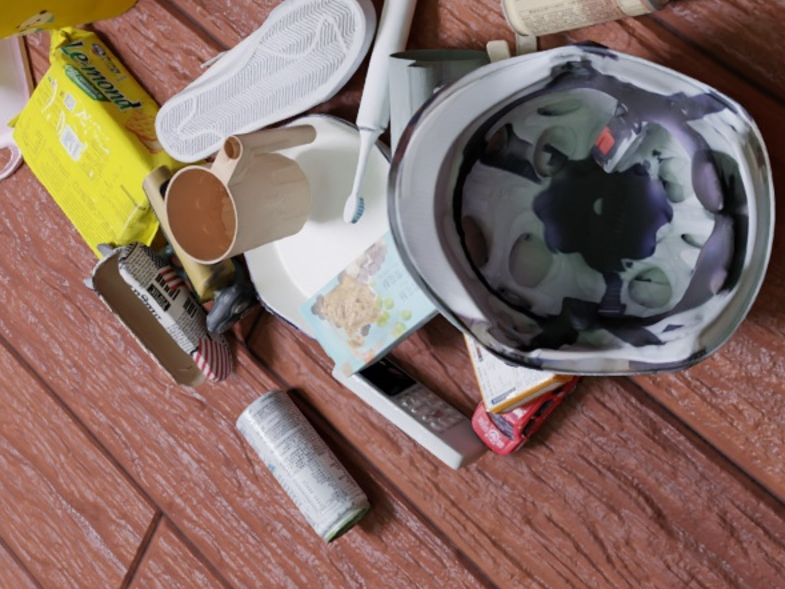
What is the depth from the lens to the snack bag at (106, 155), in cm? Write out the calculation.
Edges: (55, 31), (151, 245)
True size parallel to the image plane ≈ 24.1 cm
Size in the image = sqrt((151 - 55)^2 + (245 - 31)^2) = 235 px
Focal length ≈ 1220 px
Distance from the camera = focal length * true size / size in the image = 1220 * 24.1 / 235 = 125.1 cm
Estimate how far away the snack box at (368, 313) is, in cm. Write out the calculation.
Edges: (320, 345), (410, 275)
True size parallel to the image plane ≈ 9.4 cm
Size in the image = sqrt((410 - 320)^2 + (345 - 275)^2) = 114 px
Distance from the camera = focal length * true size / size in the image = 1220 * 9.4 / 114 = 100.6 cm
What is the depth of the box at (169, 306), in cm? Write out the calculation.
Edges: (111, 249), (222, 380)
True size parallel to the image plane ≈ 16.5 cm
Size in the image = sqrt((222 - 111)^2 + (380 - 249)^2) = 172 px
Distance from the camera = focal length * true size / size in the image = 1220 * 16.5 / 172 = 117.0 cm
